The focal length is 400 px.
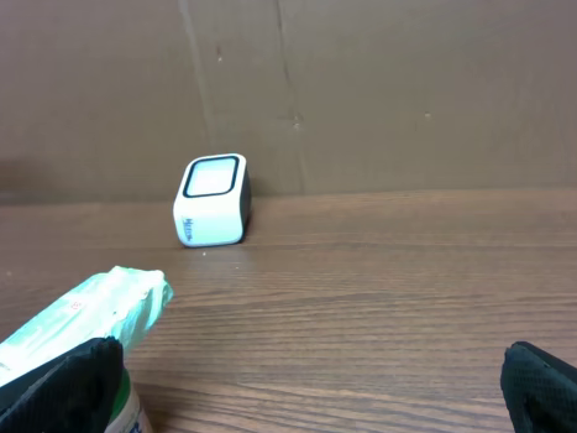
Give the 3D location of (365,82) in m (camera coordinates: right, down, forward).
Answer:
(0.108, -0.188, 0.555)

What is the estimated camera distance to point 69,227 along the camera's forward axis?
26.85 inches

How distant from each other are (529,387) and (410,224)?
0.45 m

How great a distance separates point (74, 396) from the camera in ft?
0.27

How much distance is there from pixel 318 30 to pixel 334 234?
27.8cm

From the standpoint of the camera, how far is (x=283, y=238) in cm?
53.8

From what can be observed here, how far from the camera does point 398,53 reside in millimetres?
527

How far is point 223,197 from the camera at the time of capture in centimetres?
52.5

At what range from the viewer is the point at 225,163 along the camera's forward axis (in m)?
0.58

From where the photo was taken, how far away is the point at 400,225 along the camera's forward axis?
51.7cm

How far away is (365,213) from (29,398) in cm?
52.1

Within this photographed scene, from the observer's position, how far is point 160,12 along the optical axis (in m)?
0.59

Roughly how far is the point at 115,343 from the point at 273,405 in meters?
0.24

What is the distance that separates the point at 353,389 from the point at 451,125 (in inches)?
15.75

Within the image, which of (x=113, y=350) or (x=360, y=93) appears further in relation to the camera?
(x=360, y=93)

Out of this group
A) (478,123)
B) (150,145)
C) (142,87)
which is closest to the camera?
(478,123)

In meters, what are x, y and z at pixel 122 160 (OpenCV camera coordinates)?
(-0.292, -0.100, 0.726)

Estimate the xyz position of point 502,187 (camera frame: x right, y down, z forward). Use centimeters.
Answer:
(31.5, -4.3, 57.0)

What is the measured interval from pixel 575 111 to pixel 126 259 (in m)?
0.63

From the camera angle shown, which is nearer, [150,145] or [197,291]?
[197,291]

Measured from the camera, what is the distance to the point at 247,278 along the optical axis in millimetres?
462

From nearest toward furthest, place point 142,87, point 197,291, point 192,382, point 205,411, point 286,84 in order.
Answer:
point 205,411 → point 192,382 → point 197,291 → point 286,84 → point 142,87

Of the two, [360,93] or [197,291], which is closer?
[197,291]
